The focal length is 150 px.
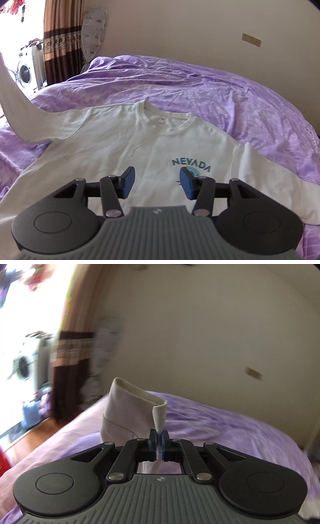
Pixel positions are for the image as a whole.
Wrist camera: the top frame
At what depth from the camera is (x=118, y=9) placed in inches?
52.65

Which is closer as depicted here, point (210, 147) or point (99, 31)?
point (210, 147)

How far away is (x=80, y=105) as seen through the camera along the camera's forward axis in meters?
0.48

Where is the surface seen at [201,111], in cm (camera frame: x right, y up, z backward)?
(15.5, 8.0, -51.9)

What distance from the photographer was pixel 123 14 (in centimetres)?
138.6

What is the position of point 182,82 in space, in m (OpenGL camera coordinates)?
(0.126, 0.268, -0.740)

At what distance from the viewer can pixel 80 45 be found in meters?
1.46

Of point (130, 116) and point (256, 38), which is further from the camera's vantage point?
point (256, 38)

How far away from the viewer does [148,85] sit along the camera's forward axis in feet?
2.08

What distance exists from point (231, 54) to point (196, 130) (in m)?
1.53

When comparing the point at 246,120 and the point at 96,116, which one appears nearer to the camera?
the point at 96,116

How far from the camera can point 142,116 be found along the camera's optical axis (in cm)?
45.7

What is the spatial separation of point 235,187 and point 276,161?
0.41 m

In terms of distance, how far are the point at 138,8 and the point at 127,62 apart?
1.20 metres

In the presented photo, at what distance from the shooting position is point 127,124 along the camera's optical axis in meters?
0.42

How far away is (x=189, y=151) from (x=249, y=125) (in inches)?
11.04

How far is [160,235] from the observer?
0.144 ft
